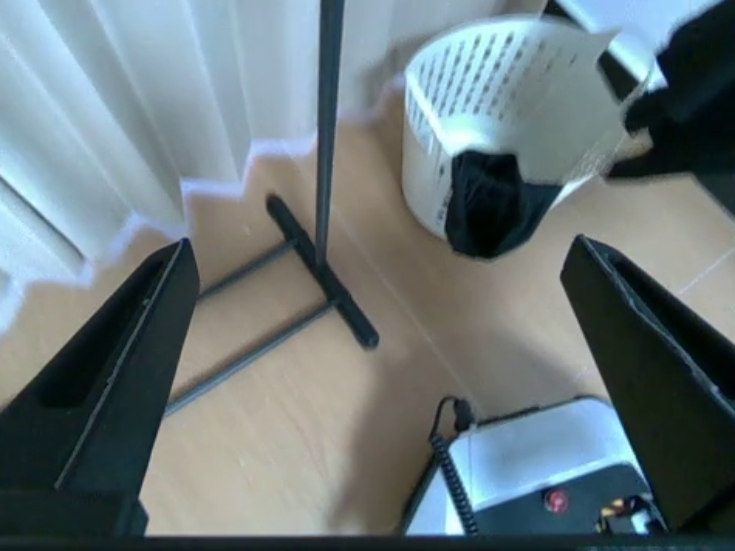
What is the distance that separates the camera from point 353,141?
4.022 ft

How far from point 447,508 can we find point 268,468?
37.1 centimetres

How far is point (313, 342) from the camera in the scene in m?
1.04

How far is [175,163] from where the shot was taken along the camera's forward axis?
1023 millimetres

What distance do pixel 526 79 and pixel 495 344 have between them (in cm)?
57.0

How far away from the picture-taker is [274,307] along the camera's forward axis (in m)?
1.05

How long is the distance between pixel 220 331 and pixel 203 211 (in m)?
0.28

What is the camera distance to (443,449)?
0.74 metres

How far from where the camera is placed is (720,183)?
1242mm

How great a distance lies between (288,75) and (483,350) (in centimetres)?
67.8

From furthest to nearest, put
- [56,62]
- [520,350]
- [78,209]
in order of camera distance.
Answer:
1. [520,350]
2. [78,209]
3. [56,62]

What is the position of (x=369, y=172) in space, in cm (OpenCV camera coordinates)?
(0.1, -24.4, 119.8)

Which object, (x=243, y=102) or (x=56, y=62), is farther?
(x=243, y=102)

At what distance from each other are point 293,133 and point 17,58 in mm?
601

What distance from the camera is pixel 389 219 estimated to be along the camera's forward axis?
1.16m

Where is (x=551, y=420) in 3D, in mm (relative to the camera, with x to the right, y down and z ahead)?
(274, 216, 769)

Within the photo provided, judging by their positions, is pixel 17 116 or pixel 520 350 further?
pixel 520 350

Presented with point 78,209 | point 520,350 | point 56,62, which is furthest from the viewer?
point 520,350

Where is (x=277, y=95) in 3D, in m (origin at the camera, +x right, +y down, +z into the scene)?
(-0.184, -0.369, 1.025)

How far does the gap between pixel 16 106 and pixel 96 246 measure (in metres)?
0.39

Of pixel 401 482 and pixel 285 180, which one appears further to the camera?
pixel 285 180

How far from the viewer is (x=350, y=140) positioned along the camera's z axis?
1227mm

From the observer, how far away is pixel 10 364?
0.96m
